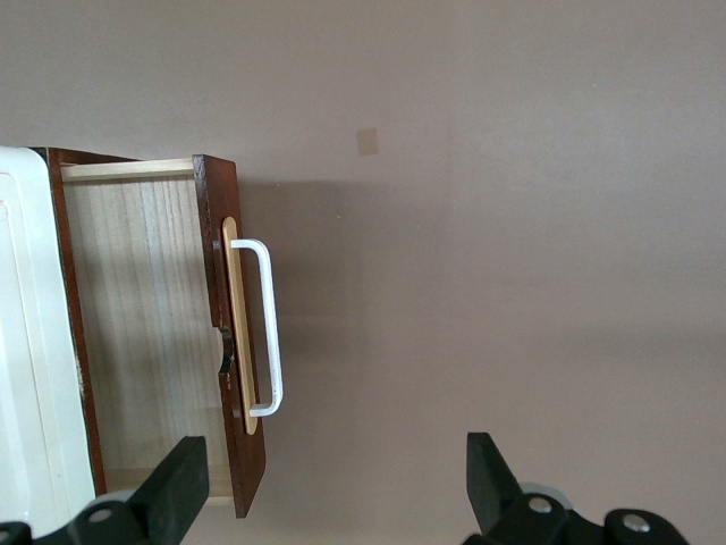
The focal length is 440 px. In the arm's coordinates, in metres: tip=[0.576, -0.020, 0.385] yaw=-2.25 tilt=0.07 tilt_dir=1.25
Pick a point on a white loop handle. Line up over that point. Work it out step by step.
White loop handle: at (261, 409)
Where the gripper would land: (374, 262)
Gap right in the picture ≈ -0.104 m
Gap up in the picture ≈ -0.119 m
Picture right, in the arm's axes = (cos(yaw), sin(yaw)) = (cos(-2.25), sin(-2.25)) = (-0.628, -0.778)
Picture up, in the arm's axes = (-sin(yaw), cos(yaw)) = (0.778, -0.628)
Move = gap right × picture right + gap up × picture up = -0.104 × (-0.628, -0.778) + (-0.119) × (0.778, -0.628) = (-0.027, 0.156) m
New position = tip + move = (0.576, -0.020) + (-0.027, 0.156) = (0.549, 0.136) m
Length of the move = √((-0.027)² + 0.156²) = 0.158 m
Lined up before moving (within 0.02 m)? 0.158 ≥ 0.02, so no
